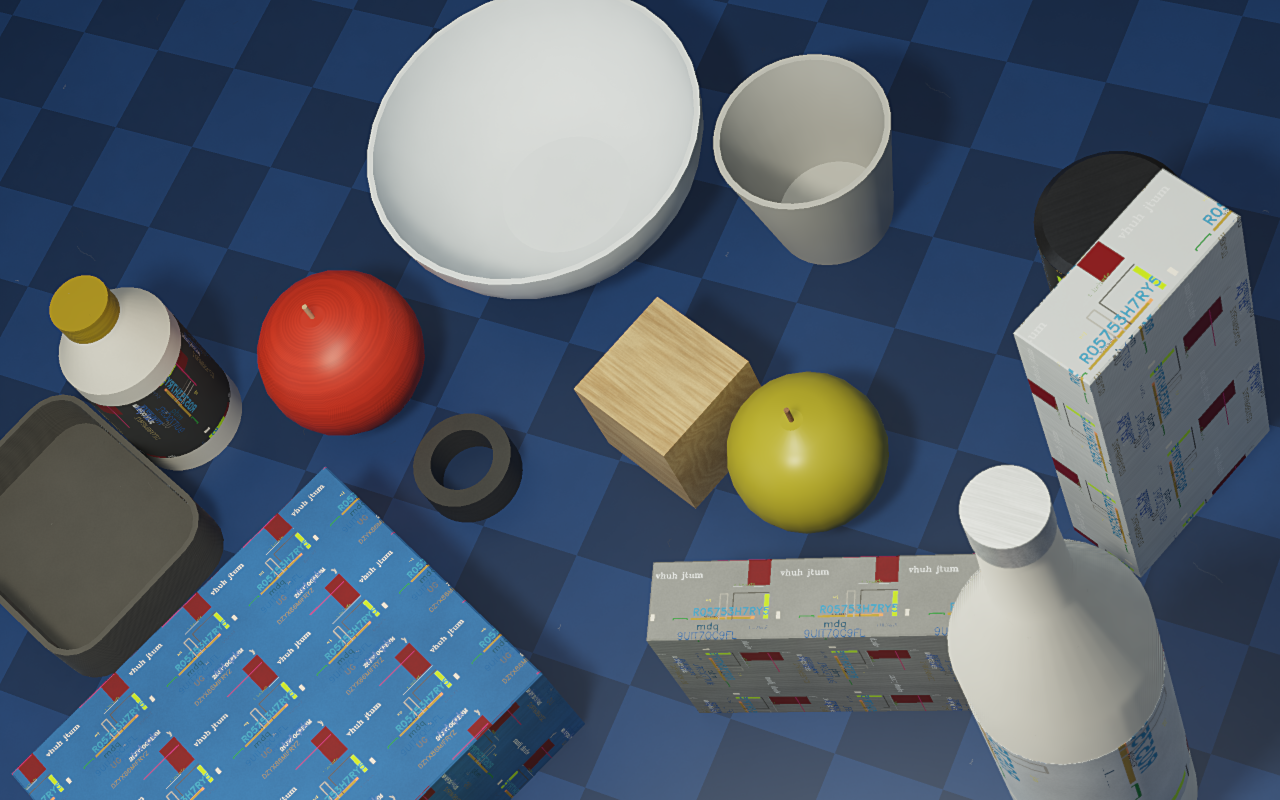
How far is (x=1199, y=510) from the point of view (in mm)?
1153

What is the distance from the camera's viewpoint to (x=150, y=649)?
1190 millimetres

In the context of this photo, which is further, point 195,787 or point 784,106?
point 784,106

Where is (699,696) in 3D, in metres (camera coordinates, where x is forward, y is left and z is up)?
(1.155, -0.027, -0.132)

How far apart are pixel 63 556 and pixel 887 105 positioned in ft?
1.543

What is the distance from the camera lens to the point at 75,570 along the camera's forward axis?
4.259 feet

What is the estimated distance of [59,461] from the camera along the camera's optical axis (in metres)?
1.331

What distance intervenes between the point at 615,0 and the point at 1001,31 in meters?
0.194

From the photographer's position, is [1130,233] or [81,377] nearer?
[1130,233]

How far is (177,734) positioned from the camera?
1167mm

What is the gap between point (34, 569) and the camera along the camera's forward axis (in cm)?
130.5

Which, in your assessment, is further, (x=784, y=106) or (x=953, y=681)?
(x=784, y=106)

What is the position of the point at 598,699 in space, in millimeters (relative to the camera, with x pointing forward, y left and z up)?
(1192, 19, -138)

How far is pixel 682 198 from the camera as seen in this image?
49.08 inches

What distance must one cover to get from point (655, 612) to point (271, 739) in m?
0.188

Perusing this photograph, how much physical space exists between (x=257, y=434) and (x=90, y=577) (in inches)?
4.30

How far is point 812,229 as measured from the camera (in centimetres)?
121.7

